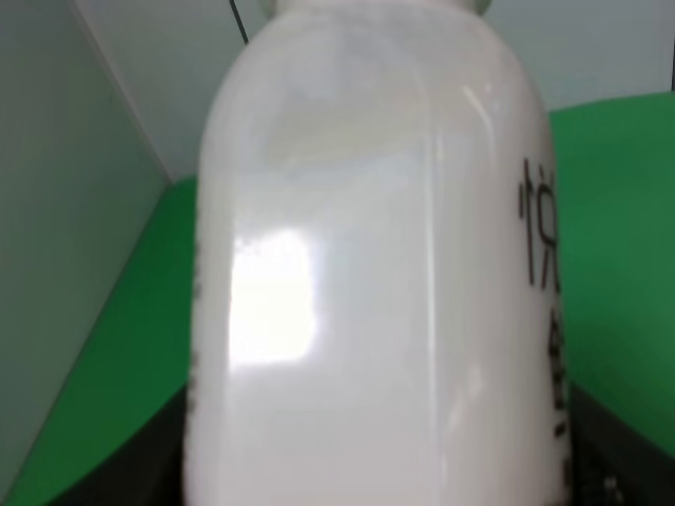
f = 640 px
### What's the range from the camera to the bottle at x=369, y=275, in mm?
77 mm

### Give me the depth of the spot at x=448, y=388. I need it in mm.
76 mm

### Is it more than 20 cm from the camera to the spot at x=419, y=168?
No

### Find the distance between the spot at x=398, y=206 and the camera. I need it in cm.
7.9 cm

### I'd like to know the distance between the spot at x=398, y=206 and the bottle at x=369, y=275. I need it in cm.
0.9 cm

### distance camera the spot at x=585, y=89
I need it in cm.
50.1 cm

